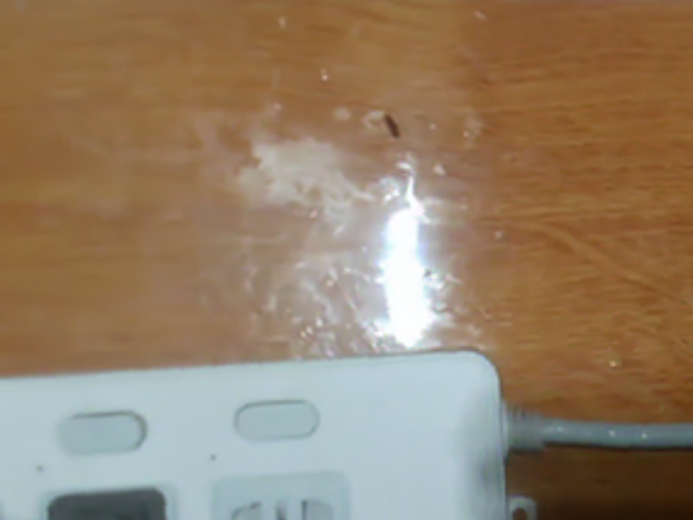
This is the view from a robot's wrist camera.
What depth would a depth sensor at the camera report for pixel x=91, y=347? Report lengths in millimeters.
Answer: Approximately 319 mm.
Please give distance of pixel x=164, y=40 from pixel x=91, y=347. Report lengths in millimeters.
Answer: Approximately 89 mm.
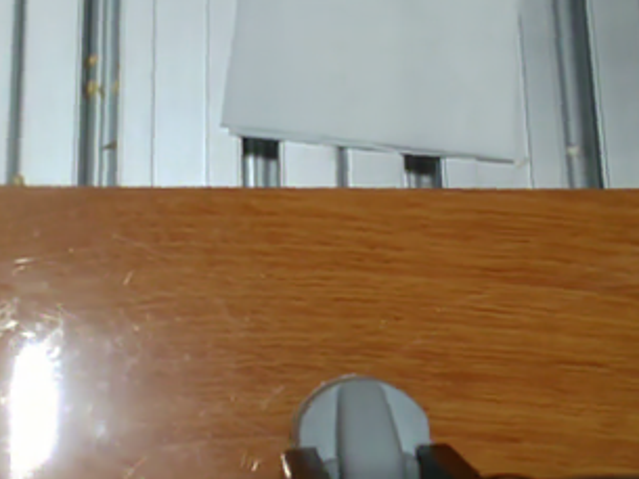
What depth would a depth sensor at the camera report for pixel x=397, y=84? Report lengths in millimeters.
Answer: Approximately 285 mm.
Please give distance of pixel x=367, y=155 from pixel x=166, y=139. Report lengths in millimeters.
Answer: Approximately 59 mm.
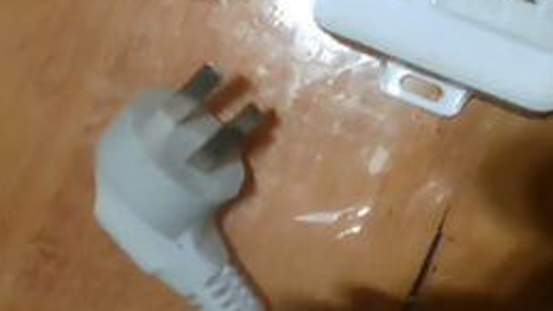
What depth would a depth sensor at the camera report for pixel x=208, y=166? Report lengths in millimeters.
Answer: Approximately 248 mm.
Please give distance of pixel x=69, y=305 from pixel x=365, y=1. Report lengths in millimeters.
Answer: Approximately 123 mm.
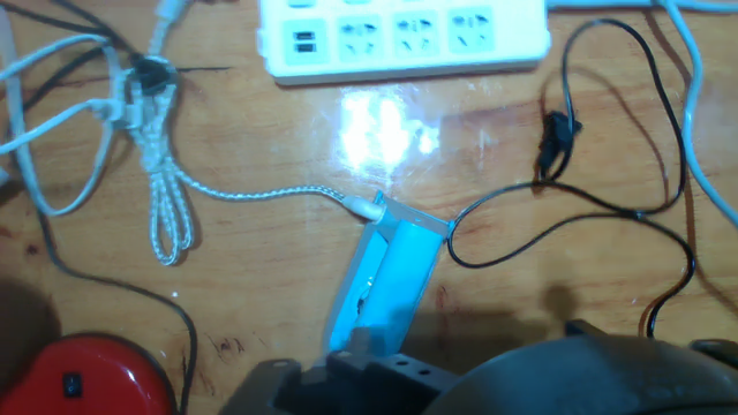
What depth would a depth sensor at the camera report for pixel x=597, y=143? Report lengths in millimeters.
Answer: Approximately 423 mm.
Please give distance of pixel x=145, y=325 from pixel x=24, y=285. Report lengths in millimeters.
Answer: Approximately 109 mm.
